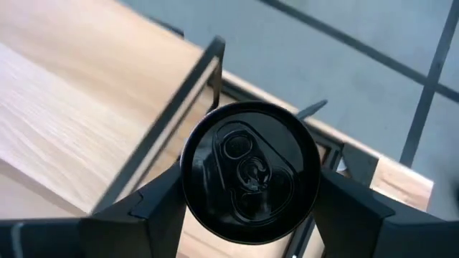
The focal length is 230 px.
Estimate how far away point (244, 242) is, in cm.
8.8
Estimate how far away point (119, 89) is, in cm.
23.6
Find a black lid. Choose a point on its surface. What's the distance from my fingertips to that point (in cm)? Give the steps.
Where the fingertips would meet: at (249, 170), depth ≈ 10.9 cm
Black lid: at (251, 160), depth ≈ 9.1 cm
Ahead = object depth − fingertip depth = 9.1 − 10.9 = -1.8 cm
Right of the fingertips ≈ -0.1 cm
Down from the fingertips ≈ -0.7 cm
Straight-line distance = √(ahead² + right² + down²) = √((-1.8)² + (-0.1)² + (-0.7)²) = 1.9 cm
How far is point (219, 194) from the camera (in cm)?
9.0
